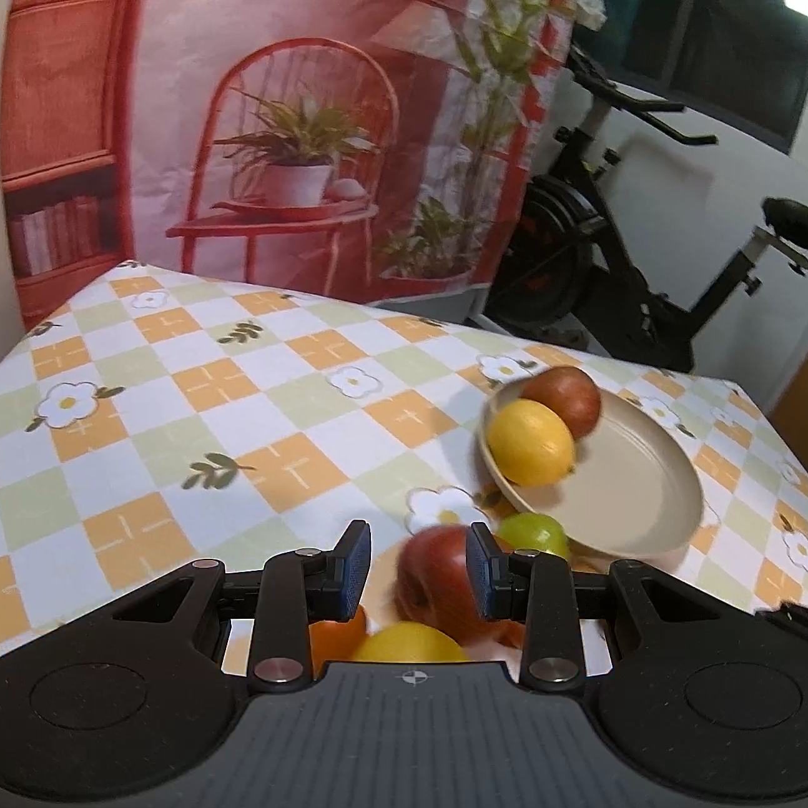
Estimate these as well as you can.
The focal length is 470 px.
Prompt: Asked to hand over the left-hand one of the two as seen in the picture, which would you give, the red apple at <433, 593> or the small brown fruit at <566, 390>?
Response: the red apple

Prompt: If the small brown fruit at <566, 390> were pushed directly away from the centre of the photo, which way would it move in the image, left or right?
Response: right

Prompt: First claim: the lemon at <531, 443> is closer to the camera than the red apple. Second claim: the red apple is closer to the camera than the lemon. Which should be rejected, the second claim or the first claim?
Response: the first claim

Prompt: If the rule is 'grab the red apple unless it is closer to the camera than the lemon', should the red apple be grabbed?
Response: no

